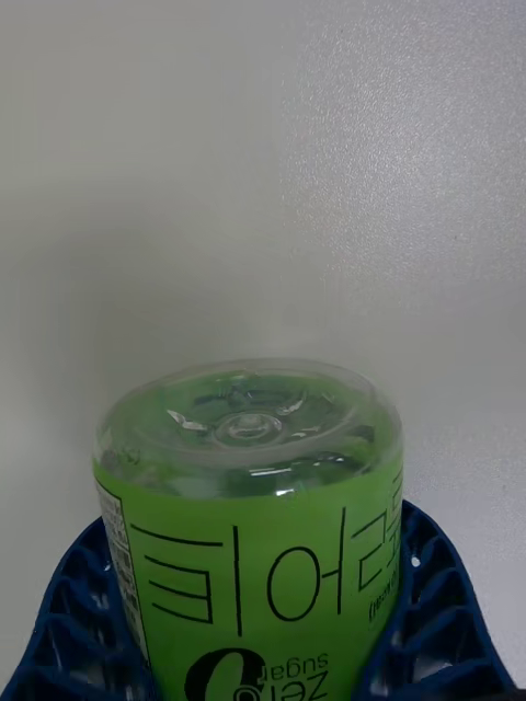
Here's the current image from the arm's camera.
Of the two, the spot at (376,112) and the spot at (462,543), which is closest to the camera?
Answer: The spot at (376,112).
How far away from the viewer does the spot at (434,289) sit? Give it in cm.
Answer: About 11.0 cm.
What's the range from the camera to the spot at (441,324)? Give it in cm.
Answer: About 11.2 cm.
I want to know how far the spot at (358,203) is from the camera. Give it in cm.
Answer: About 11.0 cm.
distance from camera to the spot at (242,348)? Give it in cm.
Answer: About 12.8 cm.
How much is the distance from the spot at (441,324) to the spot at (376,112)? Give it in cm.
Answer: About 5.5 cm.
